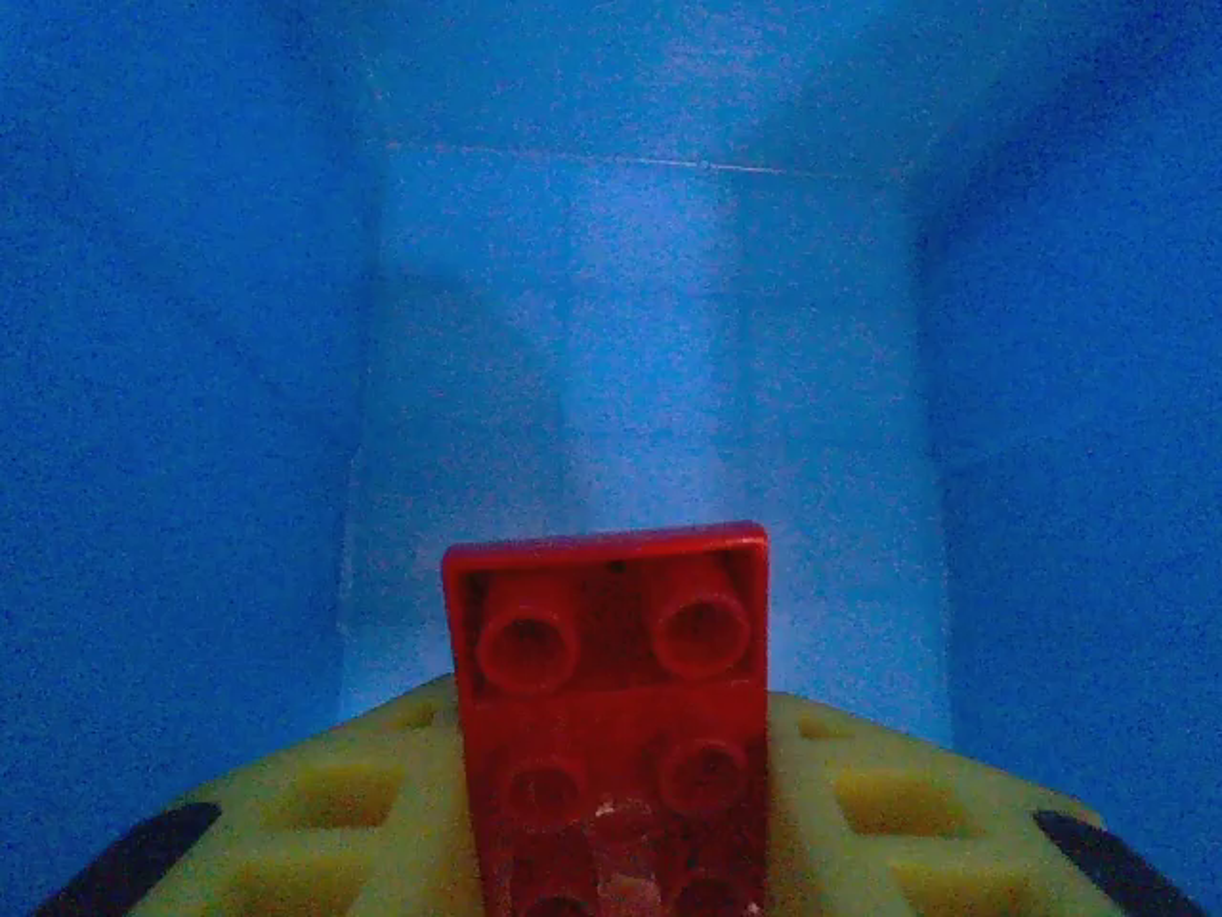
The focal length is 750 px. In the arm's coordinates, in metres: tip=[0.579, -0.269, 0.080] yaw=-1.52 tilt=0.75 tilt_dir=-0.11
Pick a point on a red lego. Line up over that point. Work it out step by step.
Red lego: at (611, 717)
Spot straight below the gripper: (620, 730)
Offset right in the image ≈ -0.004 m
Offset up in the image ≈ 0.003 m
Image right, in the arm's axes = (cos(yaw), sin(yaw)) = (cos(-1.52), sin(-1.52)) = (0.051, -0.999)
Image up, in the arm's axes = (-sin(yaw), cos(yaw)) = (0.999, 0.051)
Move = offset right · image right + offset up · image up = -0.004 · (0.051, -0.999) + 0.003 · (0.999, 0.051) = (0.003, 0.004) m
Goal = tip + move = (0.579, -0.269) + (0.003, 0.004) = (0.582, -0.265) m
Distance to move = √(0.003² + 0.004²) = 0.005 m
Lined up before the move (within 0.02 m)? 0.005 < 0.02, so yes
